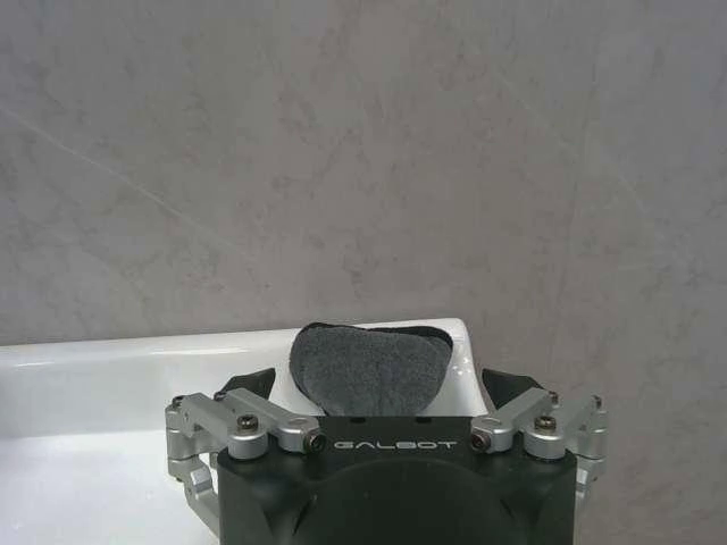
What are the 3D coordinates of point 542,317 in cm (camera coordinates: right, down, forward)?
(14.6, 3.4, 34.9)

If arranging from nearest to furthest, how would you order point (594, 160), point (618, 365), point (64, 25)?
point (64, 25), point (594, 160), point (618, 365)

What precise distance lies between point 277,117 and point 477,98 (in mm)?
127

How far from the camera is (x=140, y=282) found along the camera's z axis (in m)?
0.321

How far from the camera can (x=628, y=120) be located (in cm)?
28.9

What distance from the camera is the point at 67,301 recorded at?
12.77 inches

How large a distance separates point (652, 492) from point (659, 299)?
8.87 inches

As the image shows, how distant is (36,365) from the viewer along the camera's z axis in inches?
12.63

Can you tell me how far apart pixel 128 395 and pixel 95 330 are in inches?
2.22

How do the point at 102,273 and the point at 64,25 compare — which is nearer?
the point at 64,25

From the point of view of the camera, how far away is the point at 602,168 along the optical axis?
30.2 centimetres

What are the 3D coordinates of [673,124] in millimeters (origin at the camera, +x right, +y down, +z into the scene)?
(209, -100, 291)

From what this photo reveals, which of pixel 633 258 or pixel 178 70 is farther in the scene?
pixel 633 258

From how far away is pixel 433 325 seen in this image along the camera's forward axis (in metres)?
0.336

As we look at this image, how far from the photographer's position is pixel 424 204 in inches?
12.11

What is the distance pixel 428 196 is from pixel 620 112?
0.443 ft

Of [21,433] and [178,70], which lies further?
[21,433]

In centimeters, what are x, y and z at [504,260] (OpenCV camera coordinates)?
(10.9, -1.0, 32.8)

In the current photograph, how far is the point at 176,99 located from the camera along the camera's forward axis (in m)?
0.272

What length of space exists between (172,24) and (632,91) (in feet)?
0.941

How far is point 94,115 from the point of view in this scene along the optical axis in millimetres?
273

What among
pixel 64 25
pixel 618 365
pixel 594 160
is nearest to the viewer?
pixel 64 25

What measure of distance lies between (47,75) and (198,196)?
0.357 ft
